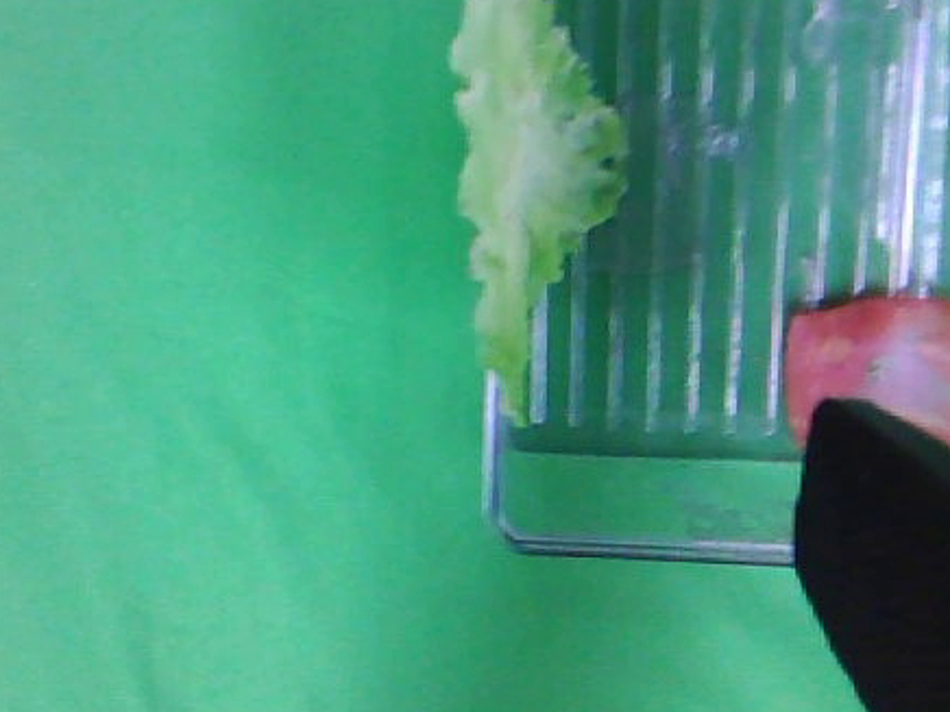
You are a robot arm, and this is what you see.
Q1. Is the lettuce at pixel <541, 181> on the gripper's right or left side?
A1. The answer is right.

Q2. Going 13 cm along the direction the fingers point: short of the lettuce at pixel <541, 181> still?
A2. Yes.

